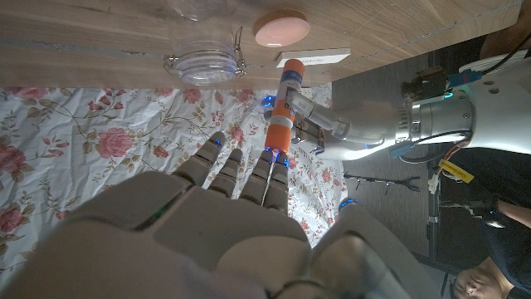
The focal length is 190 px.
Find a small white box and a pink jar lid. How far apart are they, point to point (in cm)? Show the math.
Small white box: pixel (315, 56), depth: about 46.2 cm
Pink jar lid: pixel (282, 30), depth: about 32.6 cm
Offset in the image plane: about 9.6 cm
Depth offset = 46.2 - 32.6 = 13.6 cm
Distance = sqrt(offset in the image plane^2 + depth offset^2) = sqrt(9.6^2 + 13.6^2) = 16.6 cm
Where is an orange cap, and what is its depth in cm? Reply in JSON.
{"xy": [279, 132], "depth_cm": 18.5}
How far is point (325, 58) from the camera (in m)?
0.486
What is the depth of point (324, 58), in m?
0.485
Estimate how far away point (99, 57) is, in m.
0.340
